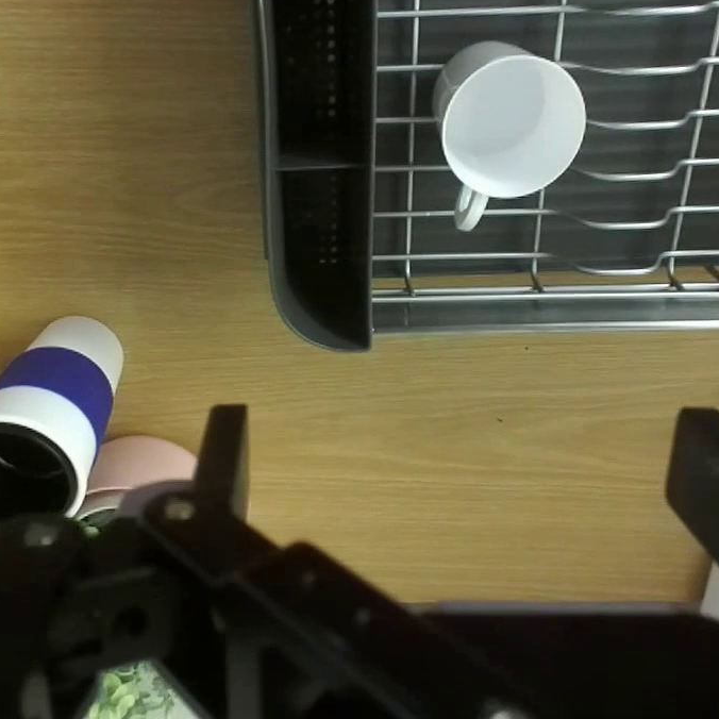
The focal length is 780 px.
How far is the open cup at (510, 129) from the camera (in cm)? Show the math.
True size ≈ 7.5 cm
Endpoints: (441, 143), (586, 114)
Size in the image = √((586 - 441)² + (143 - 114)²) = 148 px
Distance from the camera = focal length × true size / size in the image = 780 × 7.5 / 148 = 39.5 cm
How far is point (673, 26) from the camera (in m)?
0.47
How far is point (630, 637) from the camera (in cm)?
9.1
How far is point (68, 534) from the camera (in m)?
0.11
